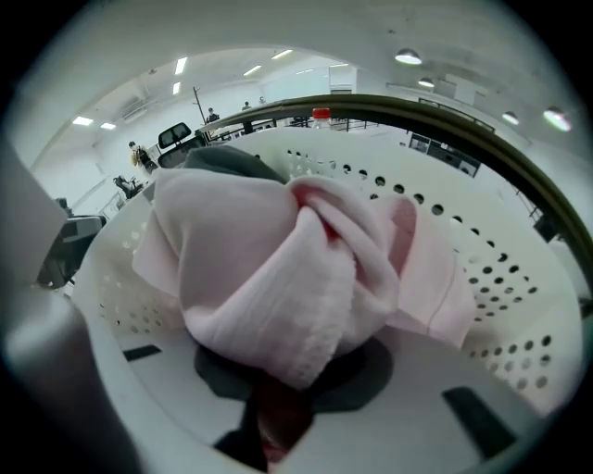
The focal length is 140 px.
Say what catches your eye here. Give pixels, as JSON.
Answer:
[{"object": "pink cloth", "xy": [269, 279]}]

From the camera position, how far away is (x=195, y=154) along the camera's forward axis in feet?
0.33

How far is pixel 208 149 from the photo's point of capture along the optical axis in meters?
0.10

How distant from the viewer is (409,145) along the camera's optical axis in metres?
4.48

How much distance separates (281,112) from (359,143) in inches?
24.29

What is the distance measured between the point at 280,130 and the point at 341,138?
71 mm

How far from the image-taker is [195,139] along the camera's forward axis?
1.09 m

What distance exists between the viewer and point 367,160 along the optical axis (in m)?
0.10

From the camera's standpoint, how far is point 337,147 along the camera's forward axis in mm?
110

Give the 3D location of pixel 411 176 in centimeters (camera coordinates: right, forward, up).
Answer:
(9.4, 9.1, 5.3)

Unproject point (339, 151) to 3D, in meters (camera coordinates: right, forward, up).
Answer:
(0.037, 0.110, 0.079)

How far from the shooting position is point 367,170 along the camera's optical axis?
4.07 inches

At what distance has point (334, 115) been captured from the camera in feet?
1.18
